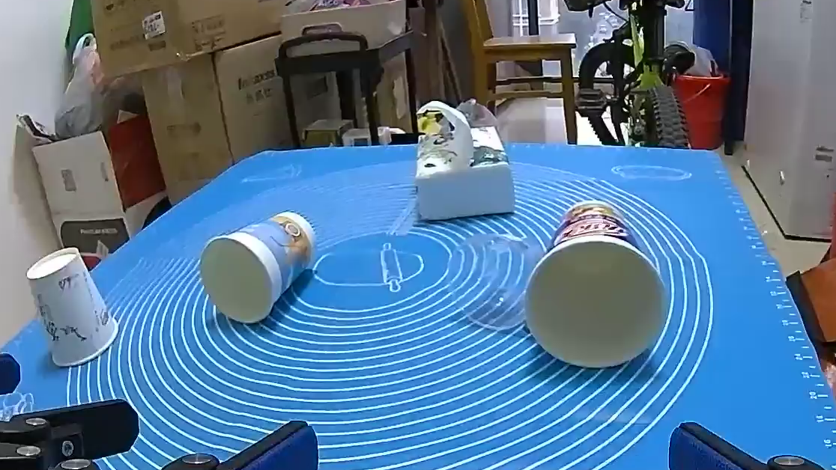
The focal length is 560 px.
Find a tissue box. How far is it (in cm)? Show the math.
Position in the image: (462, 178)
Edges: (460, 111), (466, 217)
Size in pixels = √((466 − 460)² + (217 − 111)²) = 106 px
Physical size ≈ 9.8 cm
Depth = focal length × physical size ÷ size in pixels = 560 × 9.8 ÷ 106 = 51.8 cm
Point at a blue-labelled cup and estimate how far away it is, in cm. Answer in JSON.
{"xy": [255, 264], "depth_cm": 36.5}
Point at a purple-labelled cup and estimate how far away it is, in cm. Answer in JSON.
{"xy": [597, 285], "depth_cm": 30.7}
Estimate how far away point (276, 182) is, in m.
0.66
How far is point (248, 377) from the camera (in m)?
0.34
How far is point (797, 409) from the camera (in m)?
0.28
